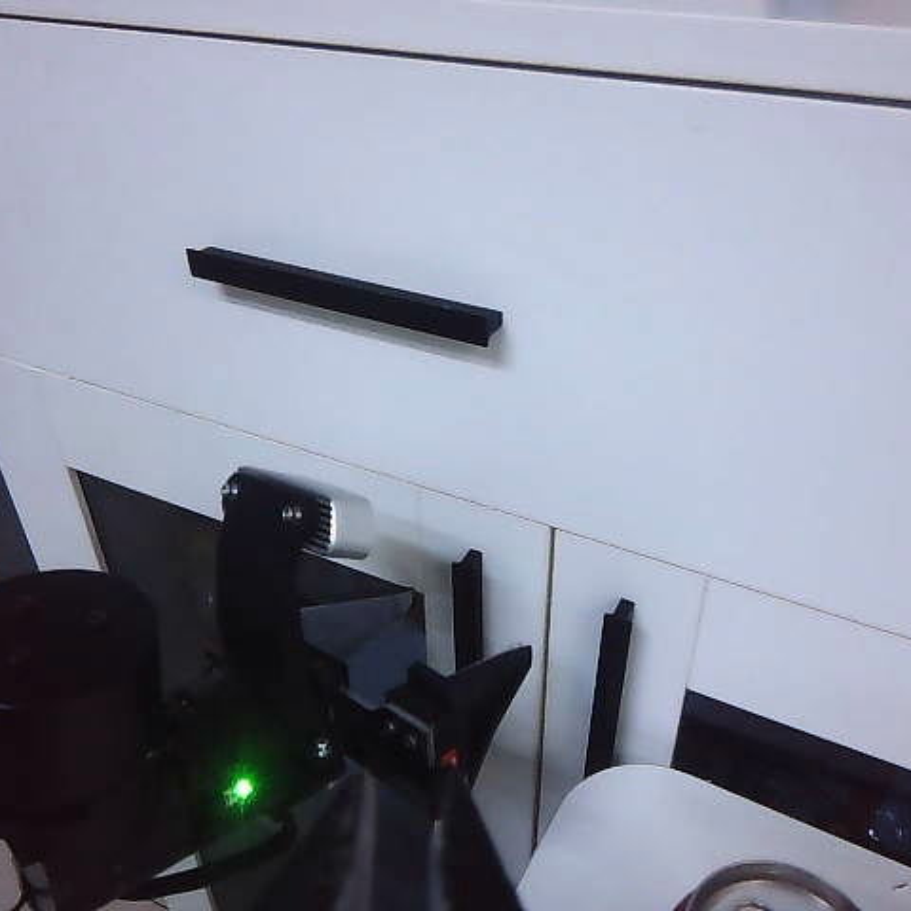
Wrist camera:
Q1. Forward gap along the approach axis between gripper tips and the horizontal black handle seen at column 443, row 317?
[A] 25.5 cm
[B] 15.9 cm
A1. [A]

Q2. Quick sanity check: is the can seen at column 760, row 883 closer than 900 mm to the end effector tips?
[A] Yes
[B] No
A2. [A]

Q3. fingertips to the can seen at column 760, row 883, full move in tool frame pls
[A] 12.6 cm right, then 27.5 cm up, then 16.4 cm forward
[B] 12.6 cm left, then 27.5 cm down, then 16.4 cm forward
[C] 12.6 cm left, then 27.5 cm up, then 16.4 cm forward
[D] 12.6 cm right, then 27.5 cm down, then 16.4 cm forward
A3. [D]

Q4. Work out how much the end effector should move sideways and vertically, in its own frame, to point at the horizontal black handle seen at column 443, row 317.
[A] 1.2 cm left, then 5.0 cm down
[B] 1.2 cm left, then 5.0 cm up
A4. [A]

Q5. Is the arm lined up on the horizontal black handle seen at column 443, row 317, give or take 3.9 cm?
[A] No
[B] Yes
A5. [A]

